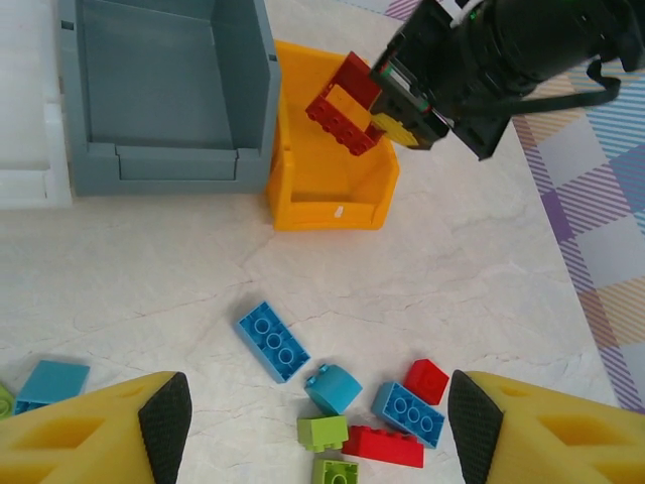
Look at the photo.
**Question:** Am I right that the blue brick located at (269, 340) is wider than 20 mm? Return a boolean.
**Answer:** true

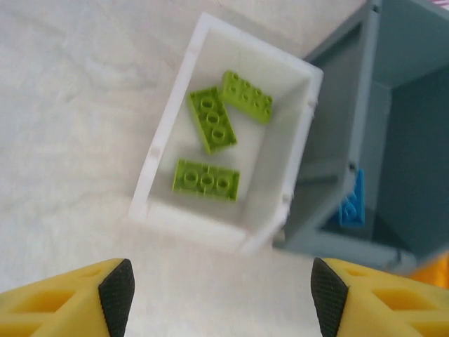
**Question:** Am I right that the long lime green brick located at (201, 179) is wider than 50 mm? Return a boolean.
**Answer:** false

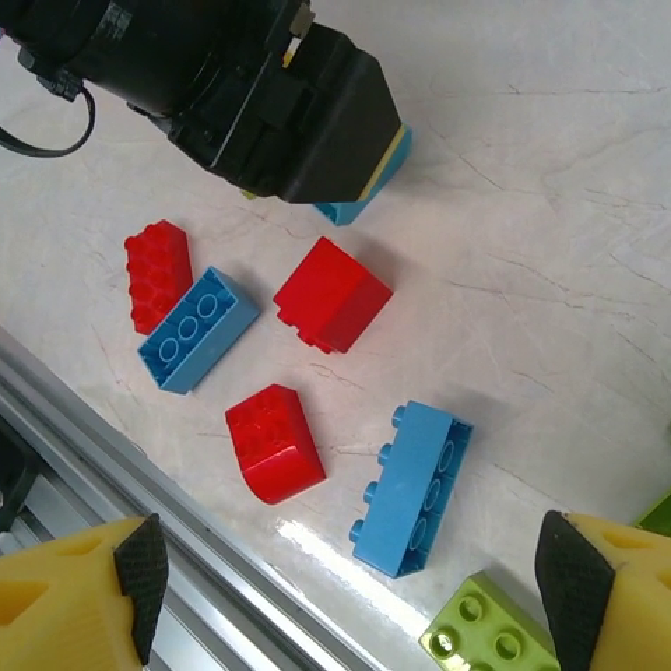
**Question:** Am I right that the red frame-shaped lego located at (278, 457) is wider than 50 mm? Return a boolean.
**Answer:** false

